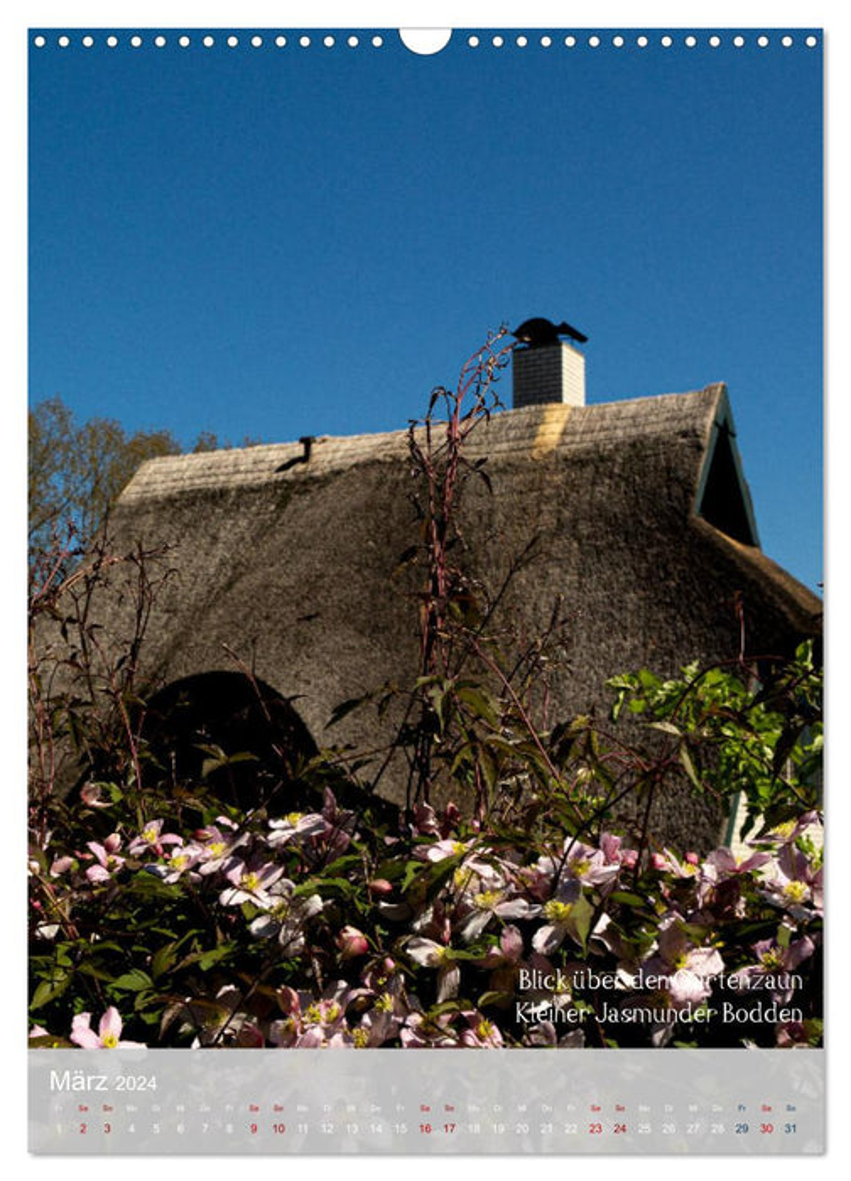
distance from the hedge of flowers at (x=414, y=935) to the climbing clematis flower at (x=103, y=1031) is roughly 0.24 meters
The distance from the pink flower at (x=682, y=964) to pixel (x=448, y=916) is 0.17 meters.
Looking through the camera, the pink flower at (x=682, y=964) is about 1.21 meters away.
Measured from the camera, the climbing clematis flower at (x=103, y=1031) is 1.24 meters away.
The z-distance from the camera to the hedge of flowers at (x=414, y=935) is 1.23 meters.
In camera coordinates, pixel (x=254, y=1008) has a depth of 1.24 meters.
